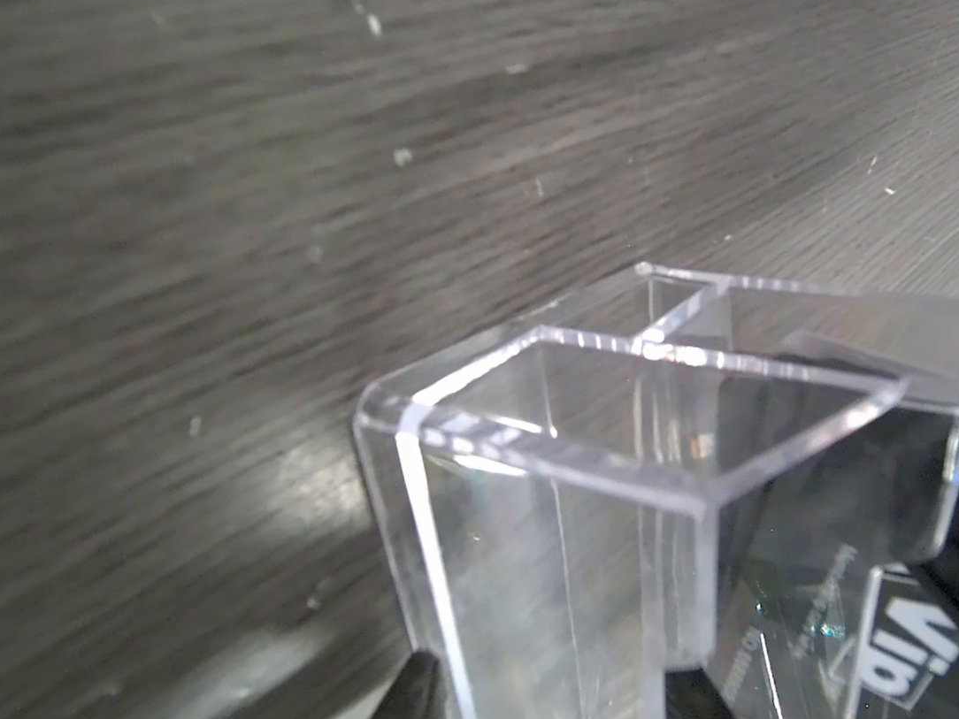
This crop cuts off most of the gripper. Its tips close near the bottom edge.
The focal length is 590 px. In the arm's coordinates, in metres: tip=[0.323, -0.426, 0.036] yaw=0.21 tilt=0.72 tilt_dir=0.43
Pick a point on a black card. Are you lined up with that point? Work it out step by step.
Black card: at (910, 658)
Spot straight below the gripper: (468, 636)
Gap right in the picture ≈ 0.047 m
Gap up in the picture ≈ 0.005 m (measured in the arm's xy plane; from this camera angle, the point appears below the landing spot)
Picture right, in the arm's axes = (cos(yaw), sin(yaw)) = (cos(0.21), sin(0.21)) = (0.978, 0.208)
Picture up, in the arm's axes = (-sin(yaw), cos(yaw)) = (-0.208, 0.978)
Move = gap right × picture right + gap up × picture up = 0.047 × (0.978, 0.208) + 0.005 × (-0.208, 0.978) = (0.045, 0.015) m
Goal = tip + move = (0.323, -0.426) + (0.045, 0.015) = (0.368, -0.411) m
Distance to move = √(0.045² + 0.015²) = 0.047 m
Lined up (within 0.02 m)? 0.047 ≥ 0.02, so no
